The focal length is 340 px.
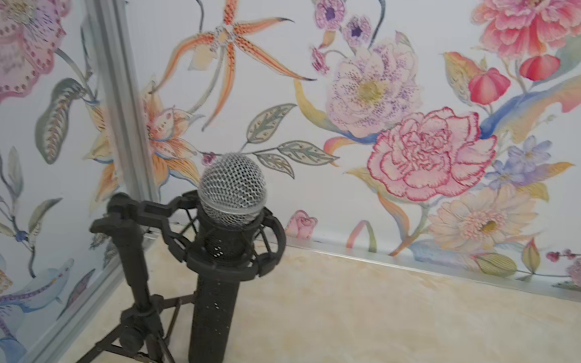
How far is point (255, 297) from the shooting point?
438 millimetres

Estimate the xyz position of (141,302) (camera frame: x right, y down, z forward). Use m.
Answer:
(-0.133, 0.101, 0.290)

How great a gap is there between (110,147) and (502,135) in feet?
1.78

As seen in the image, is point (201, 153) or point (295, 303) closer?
point (295, 303)

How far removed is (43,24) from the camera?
387mm

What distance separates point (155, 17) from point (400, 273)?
1.550ft

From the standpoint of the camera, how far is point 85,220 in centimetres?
47.5

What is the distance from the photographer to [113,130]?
50.8 centimetres

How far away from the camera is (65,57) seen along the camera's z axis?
1.379 ft

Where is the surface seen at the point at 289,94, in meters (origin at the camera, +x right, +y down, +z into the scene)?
(-0.002, -0.107, 0.474)

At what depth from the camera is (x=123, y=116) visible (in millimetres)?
505

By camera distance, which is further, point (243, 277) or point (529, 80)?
point (529, 80)

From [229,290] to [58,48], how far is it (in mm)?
341

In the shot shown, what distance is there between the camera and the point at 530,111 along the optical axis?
42.8 centimetres

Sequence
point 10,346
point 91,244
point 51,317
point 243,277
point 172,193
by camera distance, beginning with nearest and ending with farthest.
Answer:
point 243,277, point 10,346, point 51,317, point 91,244, point 172,193

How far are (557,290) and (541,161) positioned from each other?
219 millimetres

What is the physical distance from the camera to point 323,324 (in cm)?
40.9

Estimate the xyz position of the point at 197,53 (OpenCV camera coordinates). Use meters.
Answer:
(-0.125, -0.158, 0.474)

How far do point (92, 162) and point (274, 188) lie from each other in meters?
0.26

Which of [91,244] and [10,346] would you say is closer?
[10,346]

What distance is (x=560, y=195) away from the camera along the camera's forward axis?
466mm

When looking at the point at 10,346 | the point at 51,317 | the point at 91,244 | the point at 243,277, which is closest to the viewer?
the point at 243,277

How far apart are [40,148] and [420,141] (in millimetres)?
472
